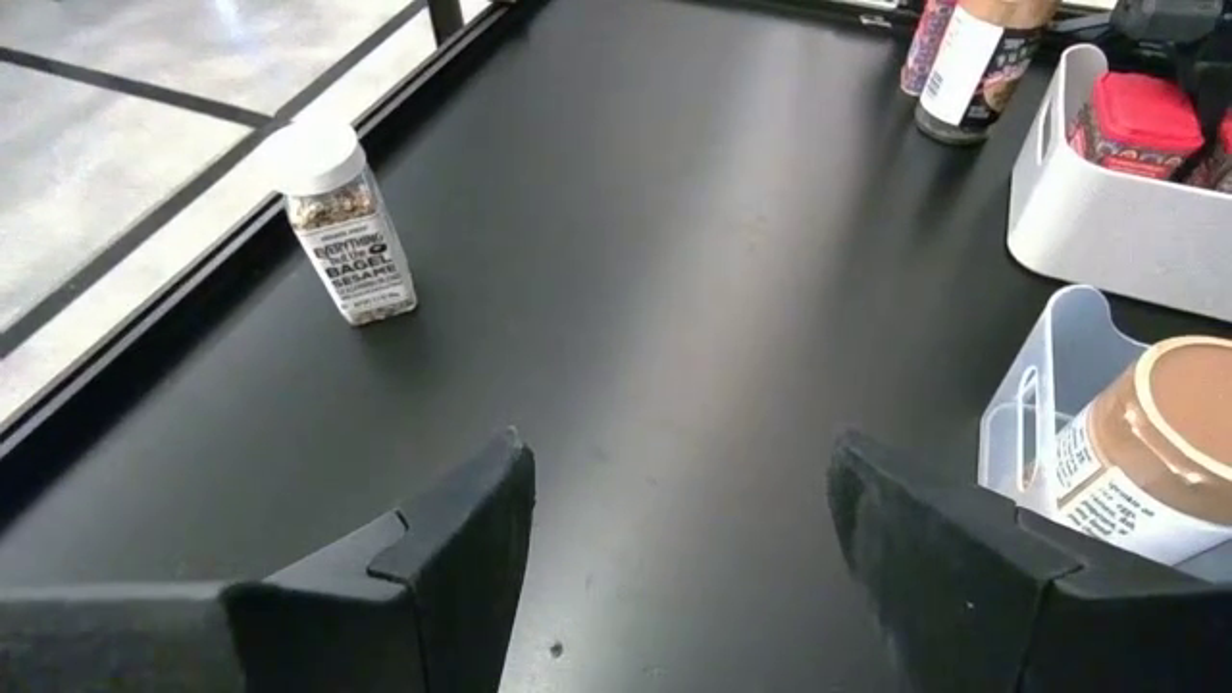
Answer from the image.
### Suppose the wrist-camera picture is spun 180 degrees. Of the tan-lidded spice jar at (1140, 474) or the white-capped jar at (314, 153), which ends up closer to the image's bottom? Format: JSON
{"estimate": "the white-capped jar"}

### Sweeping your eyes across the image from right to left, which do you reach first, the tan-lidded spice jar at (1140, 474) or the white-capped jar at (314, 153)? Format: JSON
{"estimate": "the tan-lidded spice jar"}

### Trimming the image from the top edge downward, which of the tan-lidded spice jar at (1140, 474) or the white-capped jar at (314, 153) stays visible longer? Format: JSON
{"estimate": "the tan-lidded spice jar"}

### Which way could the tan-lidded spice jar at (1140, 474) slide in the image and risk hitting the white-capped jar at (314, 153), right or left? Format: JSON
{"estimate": "left"}

